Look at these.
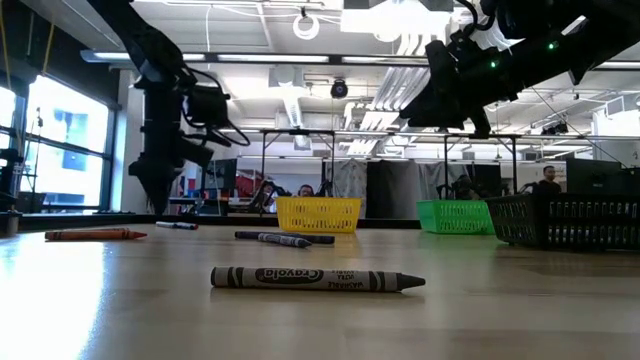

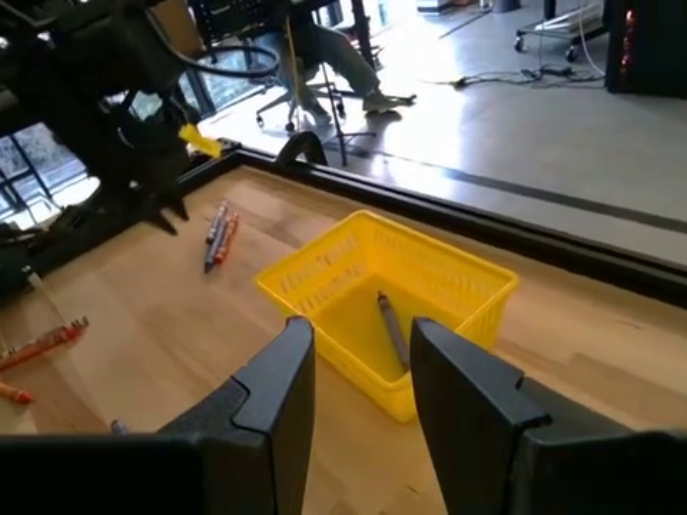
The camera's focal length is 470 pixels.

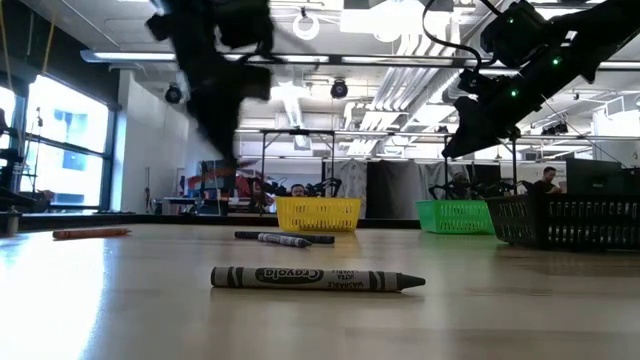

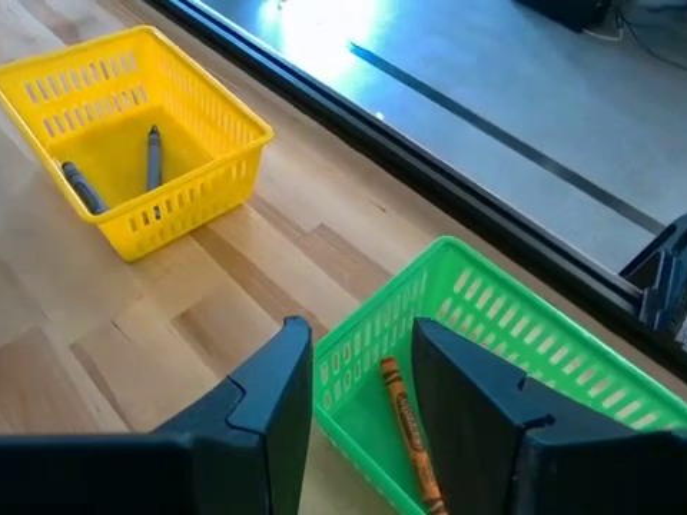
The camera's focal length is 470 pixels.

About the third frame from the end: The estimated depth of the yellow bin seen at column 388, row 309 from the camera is 35.9 cm.
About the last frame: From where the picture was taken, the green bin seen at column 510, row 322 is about 23.0 cm away.
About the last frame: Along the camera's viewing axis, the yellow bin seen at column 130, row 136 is 33.0 cm out.
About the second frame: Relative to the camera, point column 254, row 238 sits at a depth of 50.6 cm.
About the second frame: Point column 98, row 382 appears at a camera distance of 37.6 cm.
